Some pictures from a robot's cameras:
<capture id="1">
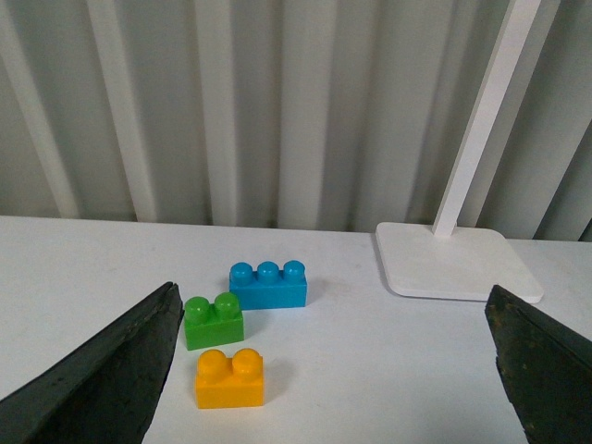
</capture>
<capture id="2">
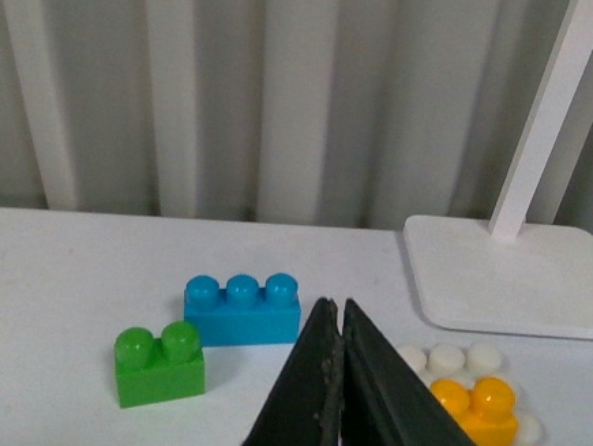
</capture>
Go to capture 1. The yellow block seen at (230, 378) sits 34.1 cm from the camera.
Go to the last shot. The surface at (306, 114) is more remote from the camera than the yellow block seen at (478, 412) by 23.4 cm.
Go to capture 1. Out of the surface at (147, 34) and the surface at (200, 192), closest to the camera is the surface at (147, 34).
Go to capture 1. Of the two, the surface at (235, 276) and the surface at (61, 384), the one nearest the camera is the surface at (61, 384).
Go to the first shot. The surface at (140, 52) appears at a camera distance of 53.7 cm.
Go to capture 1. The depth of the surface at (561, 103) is 56.5 cm.
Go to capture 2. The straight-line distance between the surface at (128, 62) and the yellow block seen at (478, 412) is 48.7 cm.
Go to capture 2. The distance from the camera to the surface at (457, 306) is 51.4 cm.
